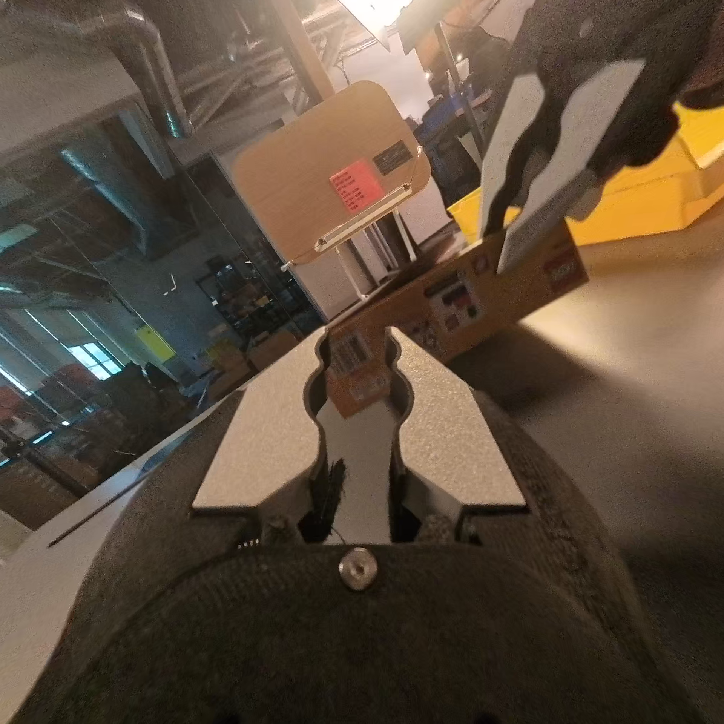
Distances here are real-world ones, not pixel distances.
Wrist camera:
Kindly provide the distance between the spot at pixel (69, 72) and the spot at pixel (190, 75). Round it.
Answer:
roughly 3 ft
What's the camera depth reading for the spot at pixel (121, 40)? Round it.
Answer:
roughly 7 ft
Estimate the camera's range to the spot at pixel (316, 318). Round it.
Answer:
roughly 15 ft
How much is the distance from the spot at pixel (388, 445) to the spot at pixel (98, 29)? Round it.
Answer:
roughly 11 ft
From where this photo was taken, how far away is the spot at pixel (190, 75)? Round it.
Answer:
roughly 9 ft
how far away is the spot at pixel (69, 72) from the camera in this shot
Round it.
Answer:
roughly 7 ft
